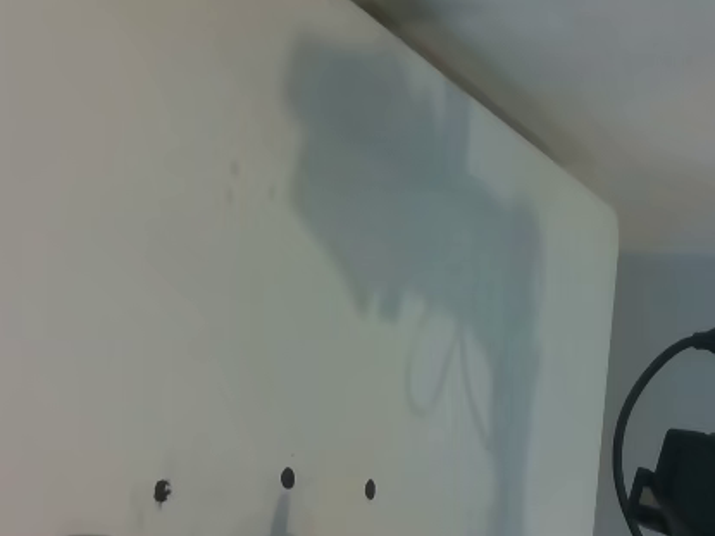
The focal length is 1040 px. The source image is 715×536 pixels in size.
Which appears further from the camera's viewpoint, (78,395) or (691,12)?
(691,12)

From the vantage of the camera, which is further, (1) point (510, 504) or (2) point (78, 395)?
(1) point (510, 504)

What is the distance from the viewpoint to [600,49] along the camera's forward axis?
531 mm

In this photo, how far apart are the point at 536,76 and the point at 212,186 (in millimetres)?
295

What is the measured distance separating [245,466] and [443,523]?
183mm

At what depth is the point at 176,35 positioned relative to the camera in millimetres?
308

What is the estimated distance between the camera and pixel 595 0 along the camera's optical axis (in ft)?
1.588

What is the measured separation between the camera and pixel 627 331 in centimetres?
92.3

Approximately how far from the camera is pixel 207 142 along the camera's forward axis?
0.324 metres

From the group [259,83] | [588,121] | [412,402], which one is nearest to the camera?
[259,83]

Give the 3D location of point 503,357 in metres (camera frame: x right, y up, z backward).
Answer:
(0.079, -0.048, -0.562)

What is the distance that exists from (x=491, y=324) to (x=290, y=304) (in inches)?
7.99

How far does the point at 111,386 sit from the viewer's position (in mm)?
286

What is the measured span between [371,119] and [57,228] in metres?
0.178

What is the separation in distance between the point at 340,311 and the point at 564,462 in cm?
31.3

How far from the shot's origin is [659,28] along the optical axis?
19.86 inches

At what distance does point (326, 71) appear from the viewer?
0.386 metres

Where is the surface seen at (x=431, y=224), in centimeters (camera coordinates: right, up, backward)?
(3.4, 2.0, -47.7)

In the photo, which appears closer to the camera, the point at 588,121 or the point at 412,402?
the point at 412,402

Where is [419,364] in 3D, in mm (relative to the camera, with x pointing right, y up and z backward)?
(28, -43, -468)

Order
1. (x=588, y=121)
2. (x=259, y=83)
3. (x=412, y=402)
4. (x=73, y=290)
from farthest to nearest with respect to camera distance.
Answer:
(x=588, y=121)
(x=412, y=402)
(x=259, y=83)
(x=73, y=290)

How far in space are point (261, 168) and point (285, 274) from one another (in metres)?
0.039

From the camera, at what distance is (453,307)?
503mm
